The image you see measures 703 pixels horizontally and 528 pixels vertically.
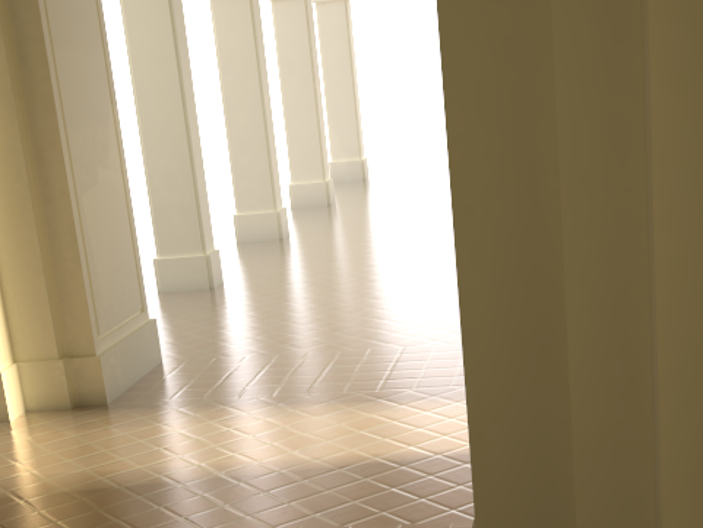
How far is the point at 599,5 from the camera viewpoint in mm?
4327

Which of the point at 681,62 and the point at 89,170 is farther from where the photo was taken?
the point at 89,170

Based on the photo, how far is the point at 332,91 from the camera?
27.0 m

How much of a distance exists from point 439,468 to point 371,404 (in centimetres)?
178

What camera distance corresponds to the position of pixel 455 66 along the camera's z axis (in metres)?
5.43

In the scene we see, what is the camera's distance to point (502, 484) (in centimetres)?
571

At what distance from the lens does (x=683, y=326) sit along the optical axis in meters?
3.70

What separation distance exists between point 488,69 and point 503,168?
1.32ft

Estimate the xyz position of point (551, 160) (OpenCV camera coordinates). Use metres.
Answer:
(0.83, -0.42, 5.43)

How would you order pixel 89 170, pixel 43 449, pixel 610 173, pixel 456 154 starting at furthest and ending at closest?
pixel 89 170, pixel 43 449, pixel 456 154, pixel 610 173

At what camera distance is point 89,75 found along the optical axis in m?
11.3

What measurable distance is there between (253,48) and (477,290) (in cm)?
1424

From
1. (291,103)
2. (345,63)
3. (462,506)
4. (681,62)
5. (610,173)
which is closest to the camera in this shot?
(681,62)

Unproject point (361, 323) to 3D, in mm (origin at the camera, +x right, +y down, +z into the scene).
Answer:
(104, 612, 13047)

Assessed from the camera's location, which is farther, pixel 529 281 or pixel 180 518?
pixel 180 518

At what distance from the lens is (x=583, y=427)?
4576 mm

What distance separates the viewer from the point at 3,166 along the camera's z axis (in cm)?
1056

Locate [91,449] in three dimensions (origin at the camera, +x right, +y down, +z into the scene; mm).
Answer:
(-1964, 1392, 9537)

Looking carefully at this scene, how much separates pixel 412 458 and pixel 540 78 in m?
3.80

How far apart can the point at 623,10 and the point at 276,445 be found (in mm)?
5479

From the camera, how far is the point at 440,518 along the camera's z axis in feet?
24.3

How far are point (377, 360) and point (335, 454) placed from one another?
2.66 meters
